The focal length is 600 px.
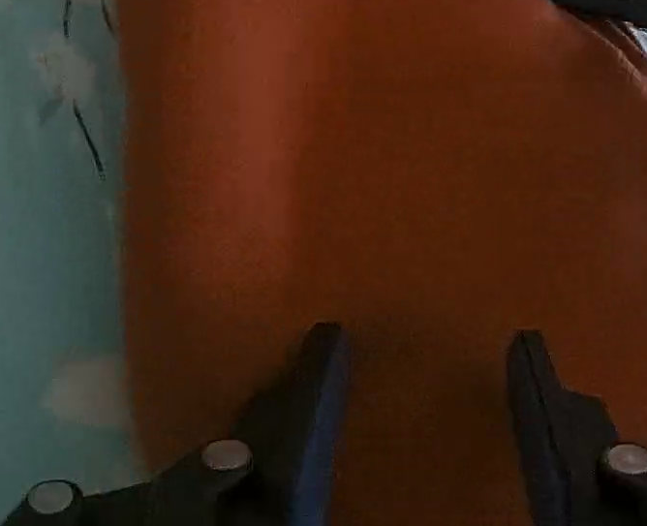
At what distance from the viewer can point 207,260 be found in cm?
12.7

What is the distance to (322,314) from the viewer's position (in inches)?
5.30

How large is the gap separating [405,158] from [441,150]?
0.010 m

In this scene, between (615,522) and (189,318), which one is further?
(189,318)

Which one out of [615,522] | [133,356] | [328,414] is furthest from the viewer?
[133,356]

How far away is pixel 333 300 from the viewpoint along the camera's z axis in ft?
0.448

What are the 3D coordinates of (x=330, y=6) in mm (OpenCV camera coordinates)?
(0, -72, 159)

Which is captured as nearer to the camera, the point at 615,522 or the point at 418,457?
the point at 615,522

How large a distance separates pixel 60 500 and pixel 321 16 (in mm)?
135

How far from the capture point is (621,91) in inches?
6.55

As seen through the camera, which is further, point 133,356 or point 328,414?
point 133,356

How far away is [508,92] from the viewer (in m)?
0.161

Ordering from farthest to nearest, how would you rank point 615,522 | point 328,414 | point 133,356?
point 133,356, point 328,414, point 615,522

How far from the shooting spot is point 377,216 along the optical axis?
0.145 m

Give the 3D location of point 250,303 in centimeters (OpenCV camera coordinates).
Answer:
(-1.6, 0.9, 12.8)

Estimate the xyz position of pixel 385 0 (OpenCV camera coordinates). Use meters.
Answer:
(0.017, -0.077, 0.164)

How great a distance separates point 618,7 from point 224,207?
13.2 centimetres

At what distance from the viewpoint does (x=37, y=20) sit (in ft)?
0.563

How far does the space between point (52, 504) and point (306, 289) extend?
0.249ft

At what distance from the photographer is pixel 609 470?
0.074m

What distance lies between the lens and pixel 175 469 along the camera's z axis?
0.267ft

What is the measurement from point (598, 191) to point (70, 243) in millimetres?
145
